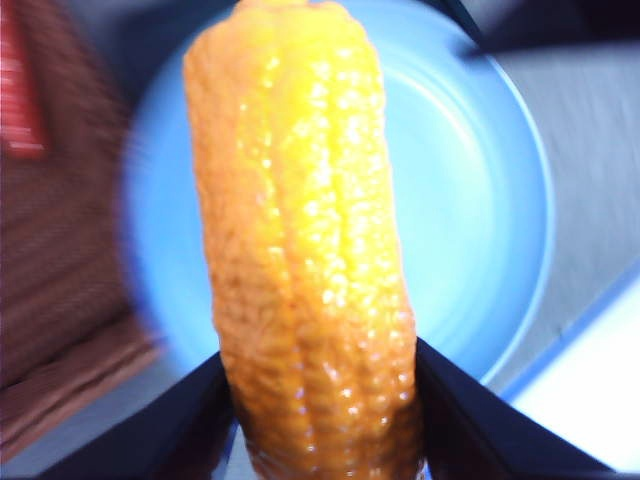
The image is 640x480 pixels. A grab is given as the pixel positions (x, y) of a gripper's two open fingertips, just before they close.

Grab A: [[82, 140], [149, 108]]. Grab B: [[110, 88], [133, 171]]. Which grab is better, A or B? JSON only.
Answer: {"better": "A", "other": "finger_hits_object"}

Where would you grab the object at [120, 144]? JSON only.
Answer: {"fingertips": [[71, 116], [137, 90]]}

